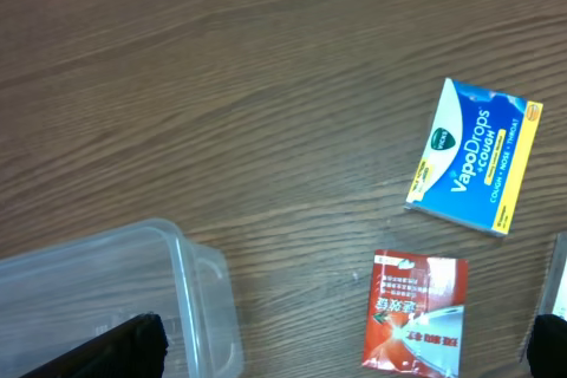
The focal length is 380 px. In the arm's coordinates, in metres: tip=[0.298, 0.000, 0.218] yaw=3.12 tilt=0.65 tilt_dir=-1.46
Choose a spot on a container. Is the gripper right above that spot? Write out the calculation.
Container: at (52, 295)
Where the gripper would land: (368, 298)
Gap right in the image ≈ -0.292 m
Gap up in the image ≈ -0.005 m
Image right, in the arm's axes = (cos(yaw), sin(yaw)) = (cos(3.12), sin(3.12)) = (-1.000, 0.022)
Image up, in the arm's axes = (-sin(yaw), cos(yaw)) = (-0.022, -1.000)
Move = gap right × image right + gap up × image up = -0.292 × (-1.000, 0.022) + (-0.005) × (-0.022, -1.000) = (0.292, -0.001) m
New position = tip + move = (0.298, 0.000) + (0.292, -0.001) = (0.590, -0.001) m
Length of the move = √(0.292² + (-0.001)²) = 0.292 m
Lined up (within 0.02 m)? 0.292 ≥ 0.02, so no
